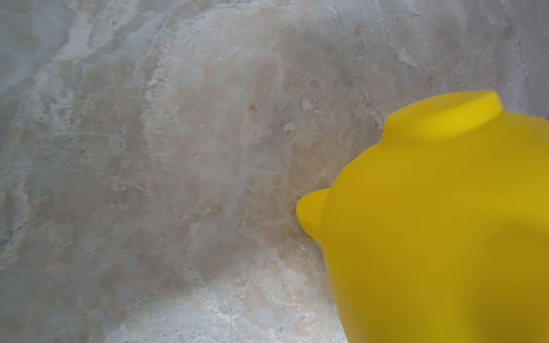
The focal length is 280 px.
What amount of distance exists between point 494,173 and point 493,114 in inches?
1.02

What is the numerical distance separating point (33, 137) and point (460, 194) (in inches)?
6.12

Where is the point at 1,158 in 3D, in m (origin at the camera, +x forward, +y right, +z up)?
(0.116, -0.105, 0.004)

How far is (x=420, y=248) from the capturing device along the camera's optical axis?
74 millimetres

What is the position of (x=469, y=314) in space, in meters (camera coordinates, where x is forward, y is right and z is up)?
(0.064, 0.050, -0.034)

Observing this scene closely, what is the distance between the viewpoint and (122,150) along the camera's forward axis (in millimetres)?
127

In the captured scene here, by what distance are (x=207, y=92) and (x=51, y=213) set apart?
0.080 metres

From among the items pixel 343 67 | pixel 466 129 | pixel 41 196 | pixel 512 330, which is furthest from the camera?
pixel 343 67

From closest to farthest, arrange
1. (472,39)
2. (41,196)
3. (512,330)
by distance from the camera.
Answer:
(512,330) < (41,196) < (472,39)

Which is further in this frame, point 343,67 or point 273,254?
point 343,67

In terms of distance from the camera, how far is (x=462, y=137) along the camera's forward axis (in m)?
0.085

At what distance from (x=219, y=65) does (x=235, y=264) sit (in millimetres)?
90

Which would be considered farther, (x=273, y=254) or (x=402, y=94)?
(x=402, y=94)

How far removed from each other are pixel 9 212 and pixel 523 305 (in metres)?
0.170

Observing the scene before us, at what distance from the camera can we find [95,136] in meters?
0.125

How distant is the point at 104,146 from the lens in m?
0.126

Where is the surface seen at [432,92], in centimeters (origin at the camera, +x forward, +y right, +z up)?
(17.6, 10.0, 4.6)

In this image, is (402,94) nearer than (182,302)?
No

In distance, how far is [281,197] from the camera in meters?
0.143

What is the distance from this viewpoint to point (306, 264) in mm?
141

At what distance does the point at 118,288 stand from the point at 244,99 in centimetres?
9.8

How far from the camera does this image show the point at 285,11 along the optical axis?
153 millimetres

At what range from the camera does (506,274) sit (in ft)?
0.200
